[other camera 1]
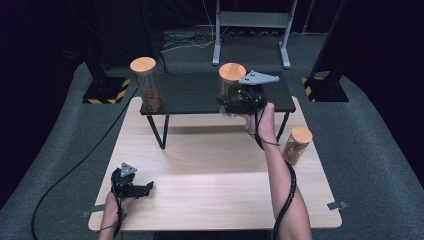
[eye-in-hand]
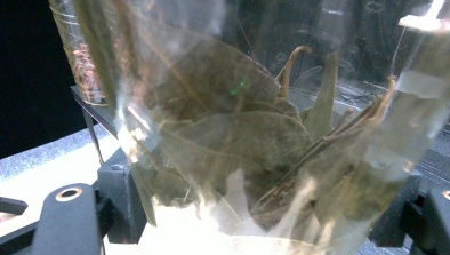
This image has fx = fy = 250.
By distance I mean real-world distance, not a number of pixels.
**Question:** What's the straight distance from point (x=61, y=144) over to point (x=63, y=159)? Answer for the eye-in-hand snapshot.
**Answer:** Around 92.1 centimeters.

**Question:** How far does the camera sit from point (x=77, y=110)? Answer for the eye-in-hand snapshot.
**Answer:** Around 118.7 centimeters.

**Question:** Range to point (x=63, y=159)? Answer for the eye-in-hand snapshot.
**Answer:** Around 49.0 centimeters.

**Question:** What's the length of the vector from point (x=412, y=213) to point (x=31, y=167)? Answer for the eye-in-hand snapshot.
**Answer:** Around 149.5 centimeters.

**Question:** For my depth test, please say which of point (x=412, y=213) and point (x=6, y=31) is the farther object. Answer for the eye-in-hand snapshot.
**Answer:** Point (x=6, y=31).

